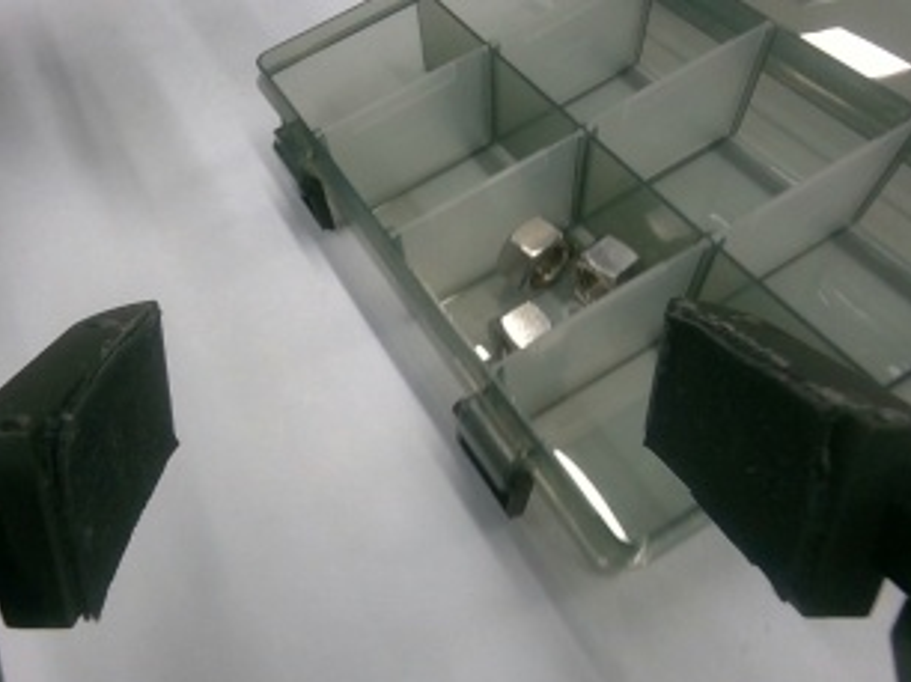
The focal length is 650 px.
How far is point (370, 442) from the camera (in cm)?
19.1
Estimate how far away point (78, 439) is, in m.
0.070
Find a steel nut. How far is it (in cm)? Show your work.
Position in the image: (534, 254)
Opposite edges: (508, 282), (558, 231)
Apparent size = √((558 - 508)² + (282 - 231)²) = 71 px
Physical size ≈ 2.2 cm
Distance = focal length × physical size / apparent size = 650 × 2.2 / 71 = 20.1 cm
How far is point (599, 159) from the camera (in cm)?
17.9
